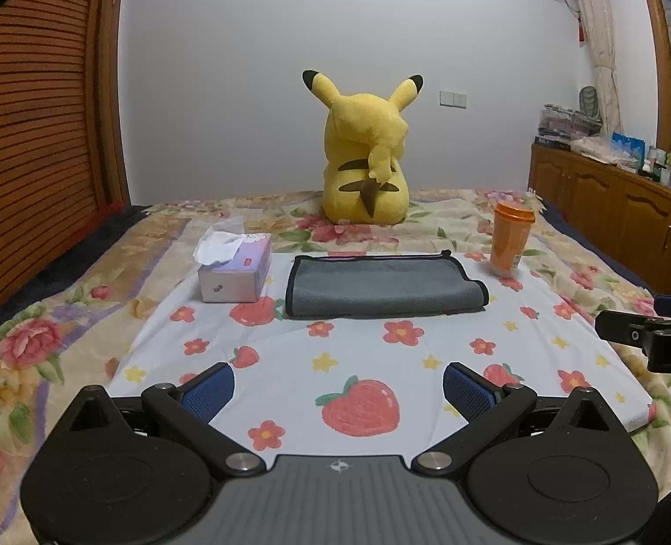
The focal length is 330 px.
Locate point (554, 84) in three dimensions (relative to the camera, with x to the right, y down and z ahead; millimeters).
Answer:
(1435, -1281, 1520)

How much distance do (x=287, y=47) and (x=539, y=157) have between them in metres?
1.644

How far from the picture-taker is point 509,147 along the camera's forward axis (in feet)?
5.756

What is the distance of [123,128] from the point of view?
5.056 ft

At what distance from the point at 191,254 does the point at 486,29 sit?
2032mm

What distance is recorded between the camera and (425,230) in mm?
805

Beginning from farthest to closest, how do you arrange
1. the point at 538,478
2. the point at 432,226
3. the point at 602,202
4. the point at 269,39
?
the point at 269,39
the point at 602,202
the point at 432,226
the point at 538,478

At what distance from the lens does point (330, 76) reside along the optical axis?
5.082 ft

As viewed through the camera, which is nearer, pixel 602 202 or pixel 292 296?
pixel 292 296

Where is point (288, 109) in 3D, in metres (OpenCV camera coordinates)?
(-0.258, -0.898, 1.618)

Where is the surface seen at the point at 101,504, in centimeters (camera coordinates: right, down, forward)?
(-4.2, 4.0, 3.4)

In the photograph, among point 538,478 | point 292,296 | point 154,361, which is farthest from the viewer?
point 292,296

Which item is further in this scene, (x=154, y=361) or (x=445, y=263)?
(x=445, y=263)

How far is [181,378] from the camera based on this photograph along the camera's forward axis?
0.330 m

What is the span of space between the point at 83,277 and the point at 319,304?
50.1 centimetres

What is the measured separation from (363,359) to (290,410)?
11.0 cm

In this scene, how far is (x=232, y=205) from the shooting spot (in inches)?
40.21

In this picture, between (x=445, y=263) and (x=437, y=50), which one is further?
(x=437, y=50)

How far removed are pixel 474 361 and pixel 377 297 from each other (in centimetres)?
16.2

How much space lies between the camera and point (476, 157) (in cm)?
178.9

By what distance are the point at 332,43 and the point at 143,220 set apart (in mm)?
1378

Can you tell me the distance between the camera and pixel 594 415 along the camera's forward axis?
65 mm

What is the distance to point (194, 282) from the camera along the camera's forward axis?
0.527 m
